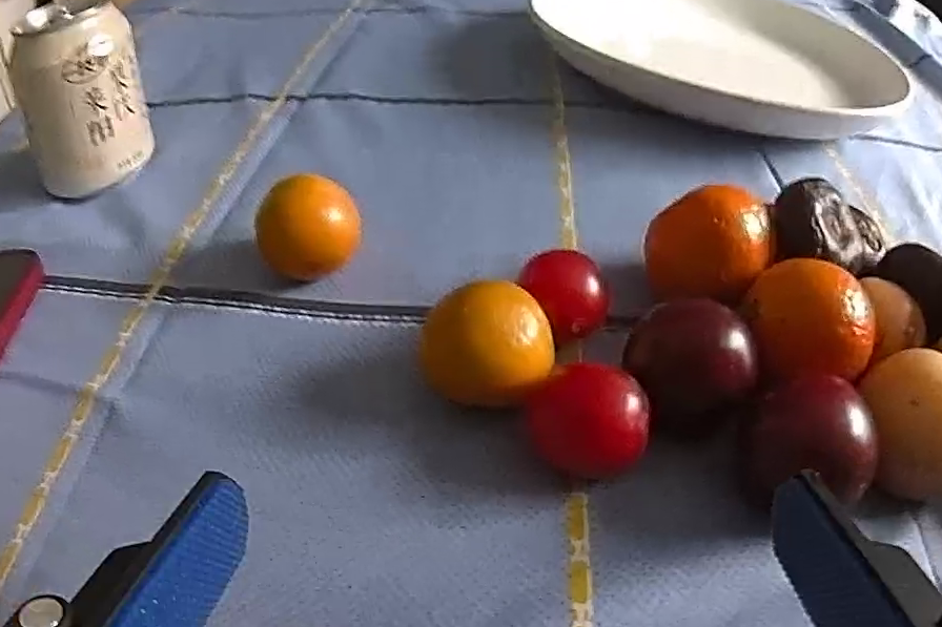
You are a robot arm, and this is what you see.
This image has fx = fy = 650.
Operator: To slide the small orange fruit at (304,222) toward the drink can at (76,80), which way should I push it, right or left, from the camera's view?
Robot: Left.
Operator: If the frame were rotated by two half-turns, where would the drink can at (76,80) sit relative to the small orange fruit at (304,222), left or right?
Robot: Left.
